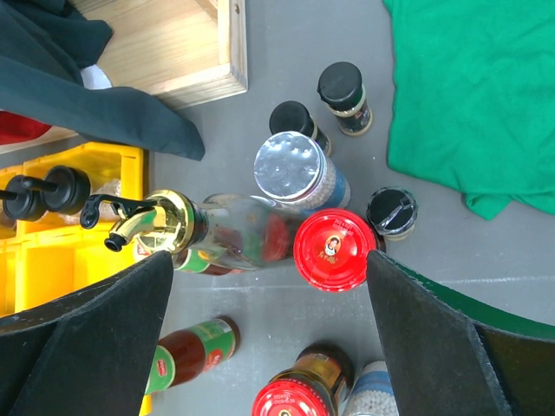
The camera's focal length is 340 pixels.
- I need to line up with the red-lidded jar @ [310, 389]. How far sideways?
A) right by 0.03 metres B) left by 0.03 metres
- A)
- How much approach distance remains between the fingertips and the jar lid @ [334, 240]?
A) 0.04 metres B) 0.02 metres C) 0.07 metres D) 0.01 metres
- C)
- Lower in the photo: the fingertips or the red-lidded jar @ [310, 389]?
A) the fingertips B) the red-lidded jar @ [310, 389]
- B)
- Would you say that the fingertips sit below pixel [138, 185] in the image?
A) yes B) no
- A)
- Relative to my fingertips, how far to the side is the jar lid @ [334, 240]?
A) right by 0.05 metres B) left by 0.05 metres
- A)
